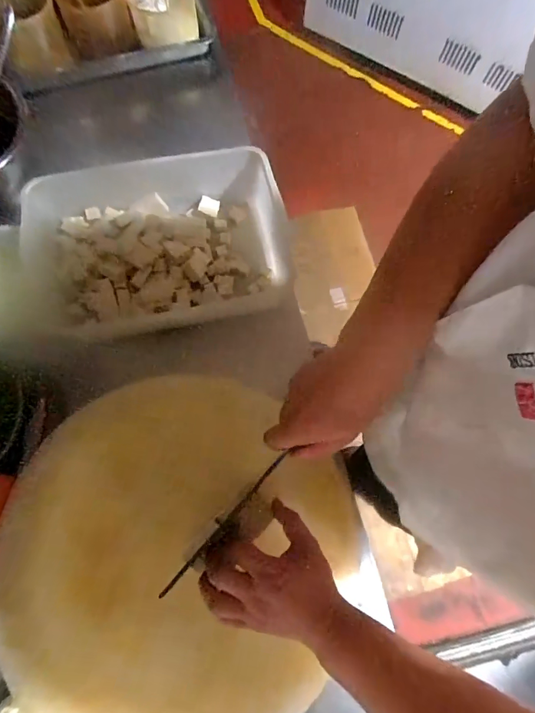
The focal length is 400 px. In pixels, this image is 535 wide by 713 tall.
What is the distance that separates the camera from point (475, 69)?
1806 millimetres

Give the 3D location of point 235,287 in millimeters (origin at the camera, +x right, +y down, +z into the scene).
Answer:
(-53, -117, 673)

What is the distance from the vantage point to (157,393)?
0.578 m

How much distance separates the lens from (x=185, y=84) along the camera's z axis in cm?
89.2

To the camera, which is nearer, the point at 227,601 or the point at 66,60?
the point at 227,601

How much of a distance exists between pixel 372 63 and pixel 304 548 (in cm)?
230.3

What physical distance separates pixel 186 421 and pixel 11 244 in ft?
1.312

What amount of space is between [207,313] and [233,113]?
61.4 centimetres

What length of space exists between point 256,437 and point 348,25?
223.7 cm

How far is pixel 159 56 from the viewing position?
2.700 feet

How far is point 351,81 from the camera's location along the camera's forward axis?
2.013m

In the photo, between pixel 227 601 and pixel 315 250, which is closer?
pixel 227 601

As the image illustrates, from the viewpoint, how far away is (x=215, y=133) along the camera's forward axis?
1007mm

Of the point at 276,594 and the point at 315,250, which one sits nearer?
the point at 276,594

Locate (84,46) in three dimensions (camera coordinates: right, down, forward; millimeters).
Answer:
(-356, -603, 774)

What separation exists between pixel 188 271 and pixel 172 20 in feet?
1.835

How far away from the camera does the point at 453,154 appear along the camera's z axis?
12.28 inches

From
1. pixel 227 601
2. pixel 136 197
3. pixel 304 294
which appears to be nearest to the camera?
pixel 227 601

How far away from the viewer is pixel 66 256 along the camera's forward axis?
0.648 meters

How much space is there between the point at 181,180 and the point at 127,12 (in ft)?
1.259

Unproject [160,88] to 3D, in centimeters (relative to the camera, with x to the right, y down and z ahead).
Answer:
(-23.8, -59.6, 88.5)

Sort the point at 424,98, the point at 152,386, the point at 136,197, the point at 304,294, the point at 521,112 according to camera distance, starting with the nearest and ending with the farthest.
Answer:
the point at 521,112, the point at 152,386, the point at 136,197, the point at 304,294, the point at 424,98

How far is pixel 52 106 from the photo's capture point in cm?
80.5
